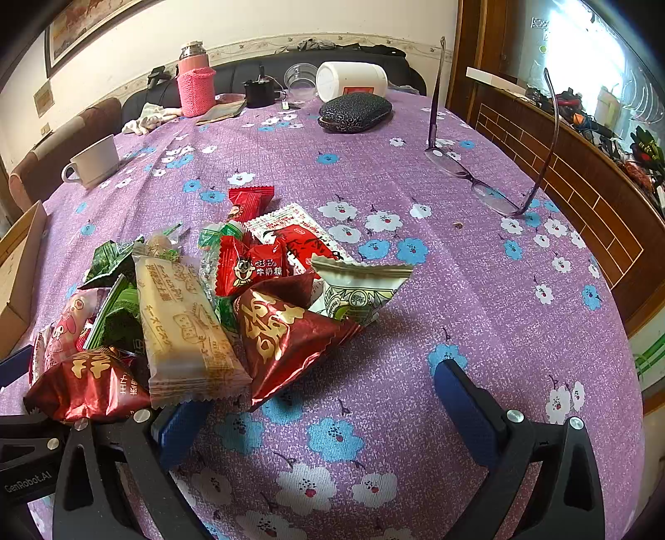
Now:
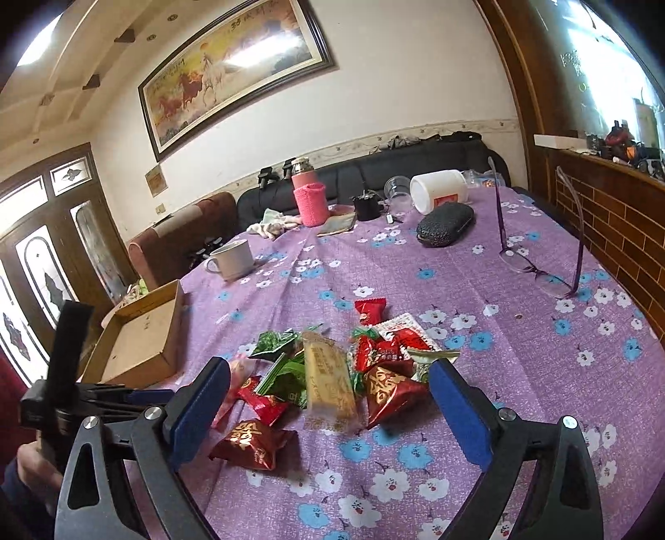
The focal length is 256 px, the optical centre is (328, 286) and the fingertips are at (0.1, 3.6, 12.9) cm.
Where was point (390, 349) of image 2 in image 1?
[270, 259]
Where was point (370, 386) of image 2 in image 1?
[245, 323]
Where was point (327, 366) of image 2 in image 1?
[172, 290]
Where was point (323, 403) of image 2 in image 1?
[174, 350]
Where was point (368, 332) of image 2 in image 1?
[231, 230]
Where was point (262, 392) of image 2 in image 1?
[94, 345]
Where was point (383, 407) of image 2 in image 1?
[272, 365]
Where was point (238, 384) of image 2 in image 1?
[77, 331]
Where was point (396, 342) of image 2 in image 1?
[281, 247]
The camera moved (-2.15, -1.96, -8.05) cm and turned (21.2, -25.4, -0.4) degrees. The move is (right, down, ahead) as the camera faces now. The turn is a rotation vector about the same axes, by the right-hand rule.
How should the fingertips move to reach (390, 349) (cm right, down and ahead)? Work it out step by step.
Match in image 1: (270, 259)
Lens distortion: small
Corrected for the turn = (270, 259) rotated by (-21.2, 25.4, 0.4) degrees = (387, 357)
Parallax in y = 357 - 349 = 8 px, too small to triangulate
Depth ≈ 20.8 cm
Right of the camera ≈ 5.2 cm
Down from the camera ≈ 5.4 cm
Offset = (right, down, depth) - fingertips = (5.2, 5.4, 20.8) - (0.1, 3.6, 12.9) = (5.1, 1.8, 7.9) cm
Between the fingers? no
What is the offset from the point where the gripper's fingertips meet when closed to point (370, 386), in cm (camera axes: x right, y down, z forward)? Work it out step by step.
Match in image 1: (245, 323)
Lens distortion: too large to triangulate
Depth ≈ 18.1 cm
Right of the camera ≈ 3.2 cm
Down from the camera ≈ 7.5 cm
Offset = (right, down, depth) - fingertips = (3.2, 7.5, 18.1) - (0.1, 3.6, 12.9) = (3.1, 3.9, 5.2) cm
Between the fingers? no
